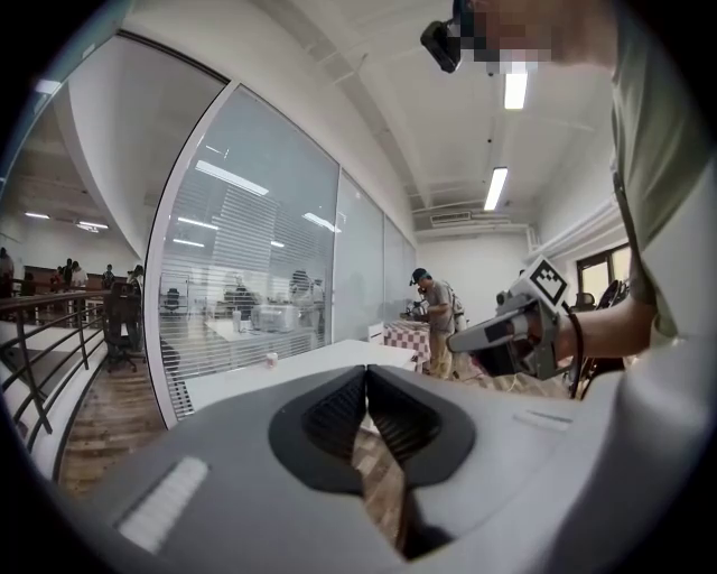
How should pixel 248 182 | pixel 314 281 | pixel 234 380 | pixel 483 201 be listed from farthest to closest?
pixel 483 201 → pixel 314 281 → pixel 248 182 → pixel 234 380

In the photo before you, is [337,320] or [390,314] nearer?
[337,320]

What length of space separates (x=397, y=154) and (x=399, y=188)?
0.733 m

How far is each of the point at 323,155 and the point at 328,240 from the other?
0.758 metres

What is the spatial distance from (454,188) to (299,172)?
3208mm

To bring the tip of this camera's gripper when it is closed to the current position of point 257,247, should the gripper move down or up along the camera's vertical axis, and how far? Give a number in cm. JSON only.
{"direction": "up", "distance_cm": 25.3}

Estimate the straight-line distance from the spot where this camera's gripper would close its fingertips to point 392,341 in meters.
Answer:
1.909

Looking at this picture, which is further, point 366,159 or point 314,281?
point 366,159

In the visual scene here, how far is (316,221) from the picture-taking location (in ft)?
3.888

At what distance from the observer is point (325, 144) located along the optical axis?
3.958 ft

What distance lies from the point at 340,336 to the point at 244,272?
2.970ft

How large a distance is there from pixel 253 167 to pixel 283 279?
674 millimetres

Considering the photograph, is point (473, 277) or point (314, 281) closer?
point (314, 281)

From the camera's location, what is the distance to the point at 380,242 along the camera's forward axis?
2186 millimetres

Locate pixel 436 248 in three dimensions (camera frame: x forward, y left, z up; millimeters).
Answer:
(4108, -1984, 946)

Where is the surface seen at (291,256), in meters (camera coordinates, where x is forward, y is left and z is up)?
(1.006, 0.426, 0.179)

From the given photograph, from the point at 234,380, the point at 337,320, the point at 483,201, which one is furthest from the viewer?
the point at 483,201

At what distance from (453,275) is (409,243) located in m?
1.375

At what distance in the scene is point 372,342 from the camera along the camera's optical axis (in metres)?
1.674

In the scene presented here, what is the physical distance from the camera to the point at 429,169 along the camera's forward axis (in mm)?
2602

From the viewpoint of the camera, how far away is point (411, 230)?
3.748 metres

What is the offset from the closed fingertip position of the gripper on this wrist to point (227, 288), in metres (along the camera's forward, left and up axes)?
(0.566, 0.629, 0.034)

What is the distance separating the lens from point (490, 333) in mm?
148

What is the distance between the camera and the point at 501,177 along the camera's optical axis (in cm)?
168.1

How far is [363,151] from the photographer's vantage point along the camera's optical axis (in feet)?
5.889

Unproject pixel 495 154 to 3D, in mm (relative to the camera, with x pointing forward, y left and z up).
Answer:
(1742, -2055, 1980)

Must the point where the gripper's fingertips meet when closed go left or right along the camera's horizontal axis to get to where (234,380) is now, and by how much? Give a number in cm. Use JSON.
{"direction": "left", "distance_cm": 53.5}
